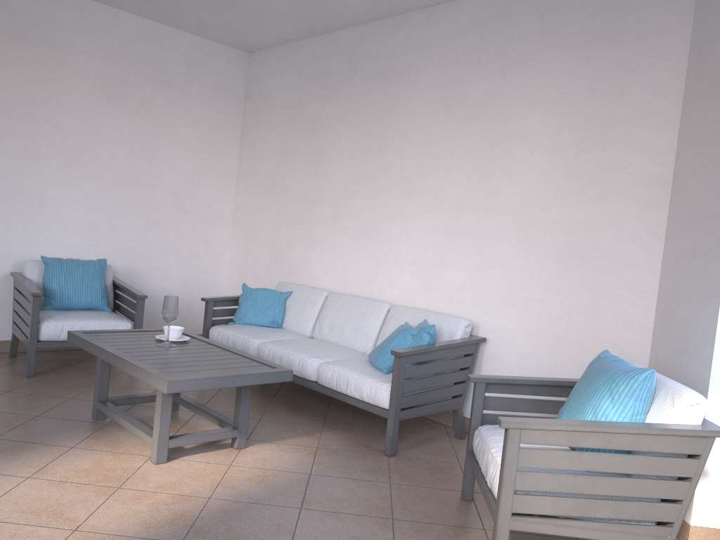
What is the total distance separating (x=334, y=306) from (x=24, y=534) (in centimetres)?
276

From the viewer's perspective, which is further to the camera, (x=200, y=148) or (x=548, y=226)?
(x=200, y=148)

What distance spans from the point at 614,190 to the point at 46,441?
10.8 feet

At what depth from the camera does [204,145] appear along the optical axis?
592cm

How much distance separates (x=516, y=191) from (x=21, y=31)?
154 inches

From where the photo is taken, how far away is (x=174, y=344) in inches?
141

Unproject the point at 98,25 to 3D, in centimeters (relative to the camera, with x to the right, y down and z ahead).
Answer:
(-216, -202, 515)

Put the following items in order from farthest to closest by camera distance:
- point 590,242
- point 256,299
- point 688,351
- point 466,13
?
point 256,299
point 466,13
point 590,242
point 688,351

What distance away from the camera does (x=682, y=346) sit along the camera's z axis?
116 inches

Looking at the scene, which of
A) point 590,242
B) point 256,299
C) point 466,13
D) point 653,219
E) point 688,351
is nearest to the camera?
point 688,351

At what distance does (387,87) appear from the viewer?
4757 millimetres

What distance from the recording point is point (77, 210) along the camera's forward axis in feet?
17.1

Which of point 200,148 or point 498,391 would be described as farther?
point 200,148

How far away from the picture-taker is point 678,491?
2228 mm

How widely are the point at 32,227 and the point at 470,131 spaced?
11.5 ft

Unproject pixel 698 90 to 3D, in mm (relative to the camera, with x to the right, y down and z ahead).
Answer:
(1662, -882, 3062)

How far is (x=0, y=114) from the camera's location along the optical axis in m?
4.73

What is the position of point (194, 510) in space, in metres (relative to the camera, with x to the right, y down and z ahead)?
(-0.69, 1.00, 2.59)

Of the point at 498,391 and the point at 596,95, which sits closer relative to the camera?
the point at 498,391

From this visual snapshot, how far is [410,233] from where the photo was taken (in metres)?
4.52

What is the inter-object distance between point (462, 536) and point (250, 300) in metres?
2.88

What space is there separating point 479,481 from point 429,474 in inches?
27.0

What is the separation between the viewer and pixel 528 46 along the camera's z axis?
3.88 meters
